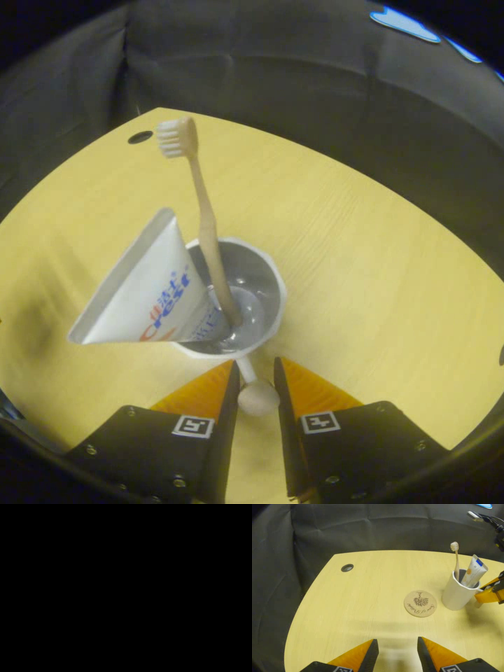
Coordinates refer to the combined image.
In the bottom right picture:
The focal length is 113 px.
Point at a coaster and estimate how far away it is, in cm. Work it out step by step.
Pixel: (420, 603)
Endpoints: (403, 603), (436, 603)
Size in pixels = 436 − 403 = 33 px
Physical size ≈ 10.5 cm
Depth = focal length × physical size ÷ size in pixels = 113 × 10.5 ÷ 33 = 36.0 cm
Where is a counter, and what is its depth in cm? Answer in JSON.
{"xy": [350, 611], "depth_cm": 33.7}
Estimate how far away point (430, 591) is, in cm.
37.2
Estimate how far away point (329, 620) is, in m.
0.311
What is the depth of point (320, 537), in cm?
48.5
